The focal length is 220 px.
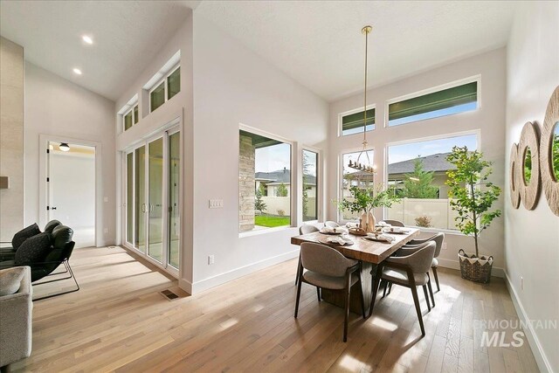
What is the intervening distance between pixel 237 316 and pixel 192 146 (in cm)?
215

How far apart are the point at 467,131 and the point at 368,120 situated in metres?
1.85

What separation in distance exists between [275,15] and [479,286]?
15.7 ft

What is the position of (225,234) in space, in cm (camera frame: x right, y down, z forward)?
(-81, 72, 326)

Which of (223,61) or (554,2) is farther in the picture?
(223,61)

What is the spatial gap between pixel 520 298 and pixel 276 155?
388cm

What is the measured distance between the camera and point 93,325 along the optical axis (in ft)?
7.30

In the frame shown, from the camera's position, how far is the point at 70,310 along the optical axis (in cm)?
250

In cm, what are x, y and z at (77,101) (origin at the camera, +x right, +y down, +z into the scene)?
(-474, -199, 510)

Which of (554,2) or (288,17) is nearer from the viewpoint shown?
(554,2)

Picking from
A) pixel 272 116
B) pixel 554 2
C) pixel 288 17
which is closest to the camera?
pixel 554 2

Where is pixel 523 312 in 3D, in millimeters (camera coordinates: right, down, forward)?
(2510, 1293, 2234)

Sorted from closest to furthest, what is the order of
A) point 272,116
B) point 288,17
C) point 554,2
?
point 554,2, point 288,17, point 272,116

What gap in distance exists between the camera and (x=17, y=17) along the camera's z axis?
133 inches

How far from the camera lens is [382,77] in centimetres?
449

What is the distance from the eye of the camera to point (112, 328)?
2.19 m

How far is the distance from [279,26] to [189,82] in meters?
1.57

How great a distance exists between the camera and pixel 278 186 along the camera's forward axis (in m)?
4.54

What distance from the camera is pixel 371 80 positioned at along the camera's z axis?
4609mm

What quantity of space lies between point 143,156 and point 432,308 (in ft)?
18.1

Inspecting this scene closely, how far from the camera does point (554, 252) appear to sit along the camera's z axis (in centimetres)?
157

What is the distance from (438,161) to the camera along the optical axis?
414 centimetres

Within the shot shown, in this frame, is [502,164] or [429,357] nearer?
[429,357]
